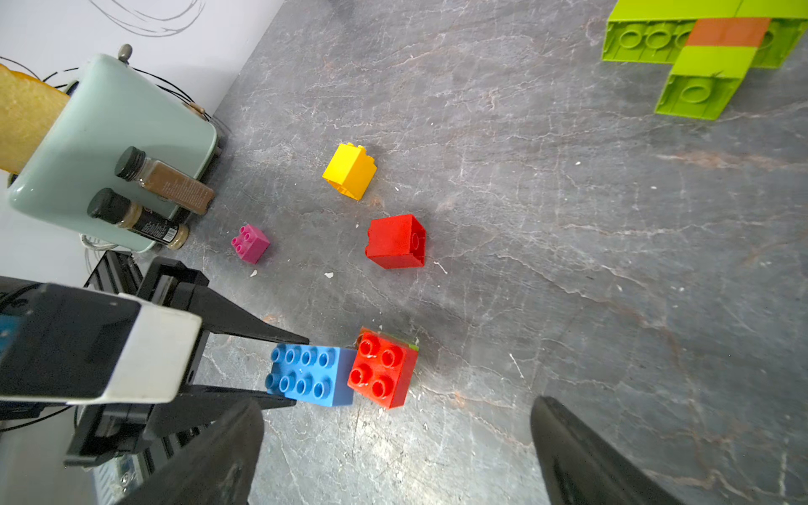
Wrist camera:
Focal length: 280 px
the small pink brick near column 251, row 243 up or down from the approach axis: Down
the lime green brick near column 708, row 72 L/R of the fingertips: Right
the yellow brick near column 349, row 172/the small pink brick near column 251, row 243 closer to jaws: The yellow brick
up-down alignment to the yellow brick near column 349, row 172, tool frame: Up 0.029 metres
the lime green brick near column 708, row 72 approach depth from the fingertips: 0.124 metres
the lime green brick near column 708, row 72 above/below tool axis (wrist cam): Up 0.101 metres
